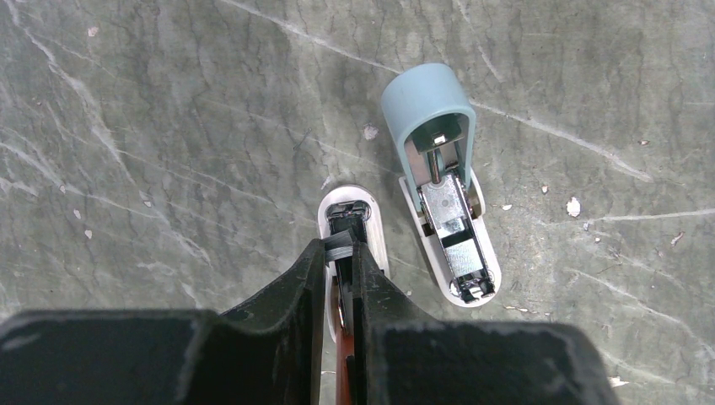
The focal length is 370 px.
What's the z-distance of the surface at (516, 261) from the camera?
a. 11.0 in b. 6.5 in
b.
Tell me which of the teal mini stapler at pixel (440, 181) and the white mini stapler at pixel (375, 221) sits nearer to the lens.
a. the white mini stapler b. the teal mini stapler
b.
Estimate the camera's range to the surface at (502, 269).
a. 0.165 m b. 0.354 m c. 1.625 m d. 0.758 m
a.
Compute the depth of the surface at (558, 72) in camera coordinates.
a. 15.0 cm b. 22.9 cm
a.
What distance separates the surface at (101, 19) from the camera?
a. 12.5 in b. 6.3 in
b.
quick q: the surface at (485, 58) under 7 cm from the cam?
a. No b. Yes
a.
